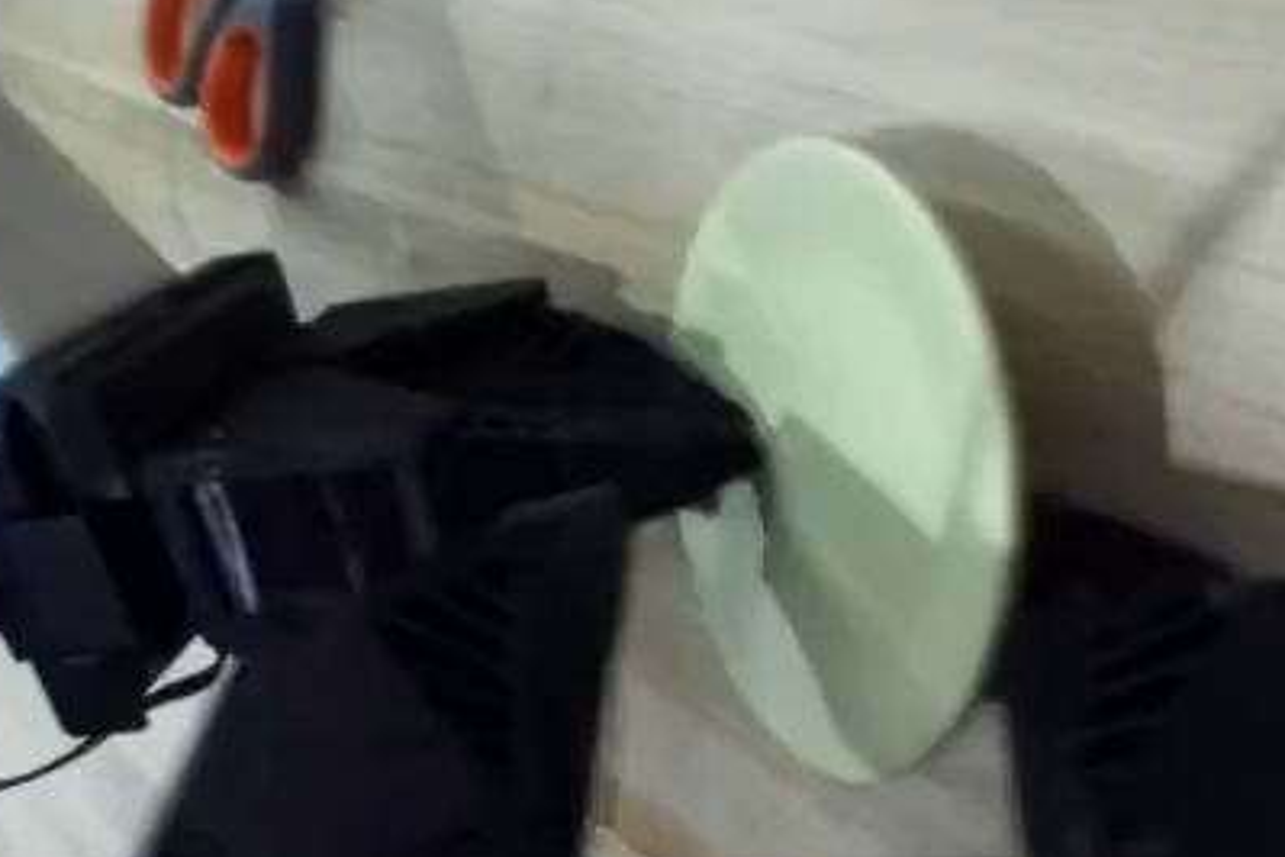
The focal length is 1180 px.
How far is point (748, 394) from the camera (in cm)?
23.7
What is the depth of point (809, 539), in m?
0.22
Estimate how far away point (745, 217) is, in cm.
22.5
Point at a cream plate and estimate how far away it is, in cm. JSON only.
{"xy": [848, 494], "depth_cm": 21.0}
